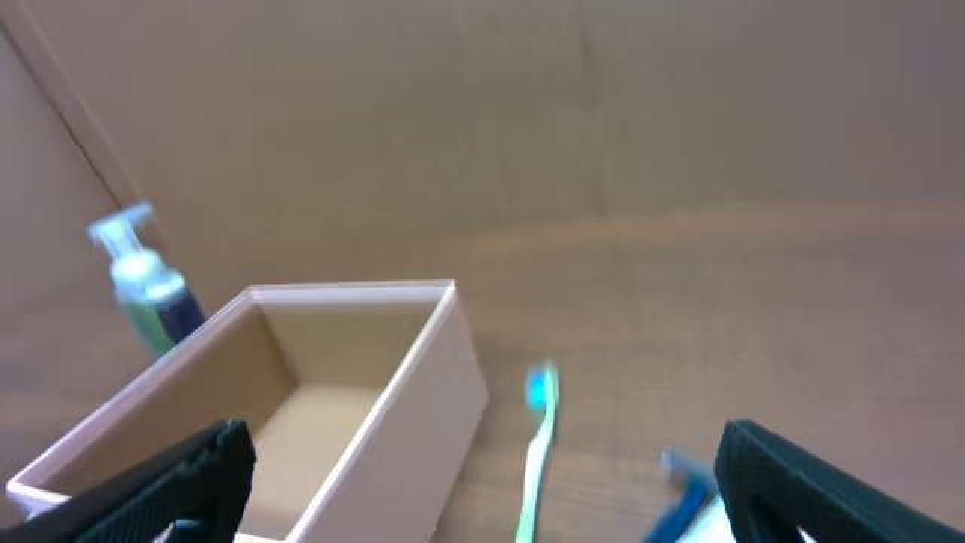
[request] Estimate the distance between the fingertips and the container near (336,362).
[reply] I'd put it at 33.5 cm.
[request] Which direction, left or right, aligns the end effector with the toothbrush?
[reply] My answer: right.
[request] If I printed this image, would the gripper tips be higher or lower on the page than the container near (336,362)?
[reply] The gripper tips are lower in the image.
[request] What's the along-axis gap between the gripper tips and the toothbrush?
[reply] 24.2 cm more.
